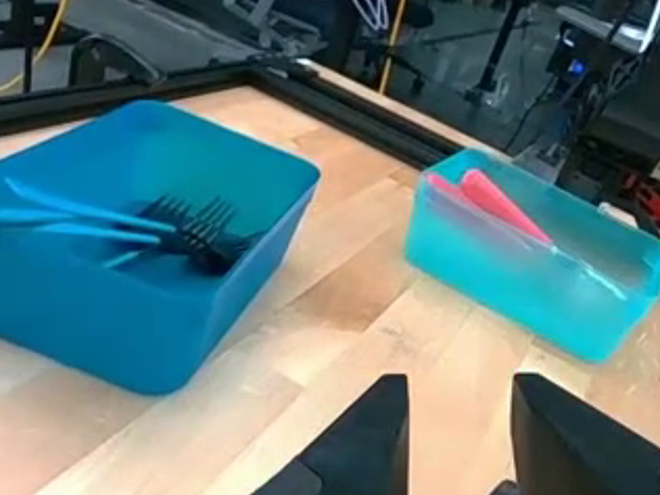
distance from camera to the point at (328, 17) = 86.6 in
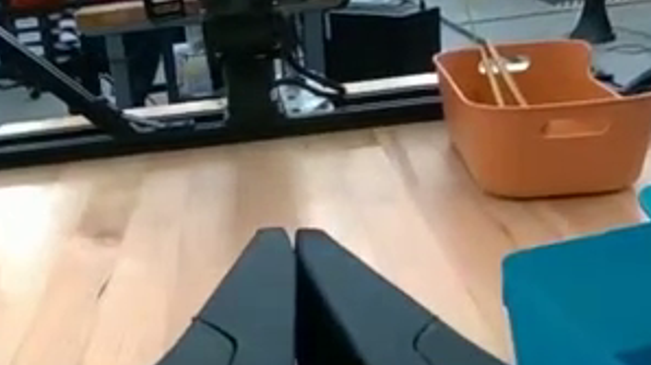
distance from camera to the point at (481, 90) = 28.2 in
